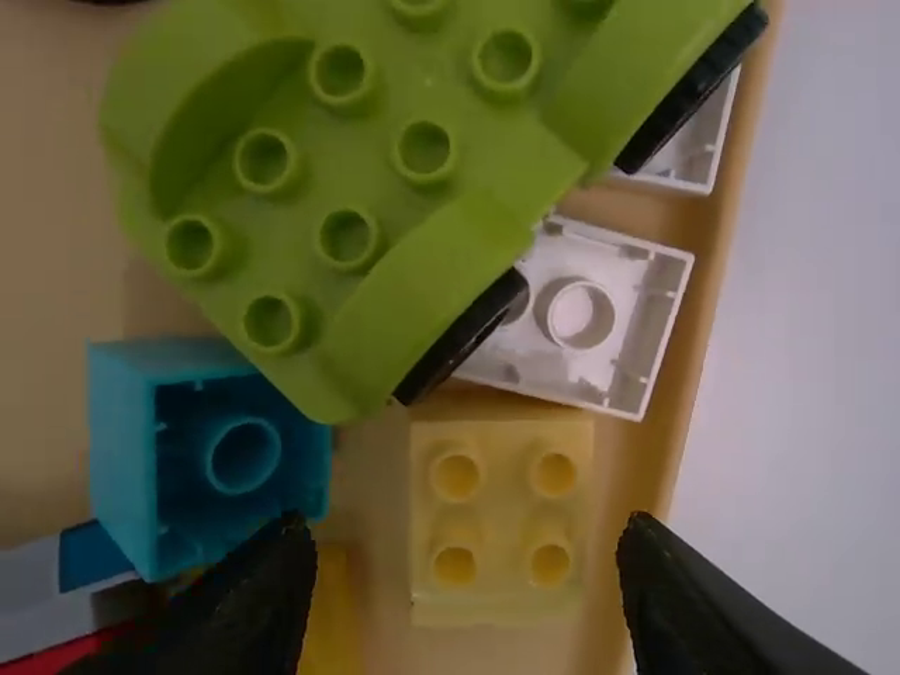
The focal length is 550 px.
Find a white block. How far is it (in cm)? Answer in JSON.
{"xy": [584, 315], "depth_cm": 10.1}
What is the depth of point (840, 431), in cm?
12.1
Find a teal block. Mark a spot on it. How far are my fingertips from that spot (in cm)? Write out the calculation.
Where the fingertips would meet: at (464, 542), depth ~ 9.5 cm
Teal block: at (210, 450), depth ~ 8.7 cm
Ahead = object depth - fingertip depth = 8.7 - 9.5 = -0.8 cm
Right of the fingertips ~ -4.1 cm
Down from the fingertips ~ -1.7 cm
Distance = sqrt(ahead**2 + right**2 + down**2) = sqrt((-0.8)**2 + (-4.1)**2 + (-1.7)**2) = 4.5 cm
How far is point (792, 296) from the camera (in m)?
0.115
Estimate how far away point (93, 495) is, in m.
0.093
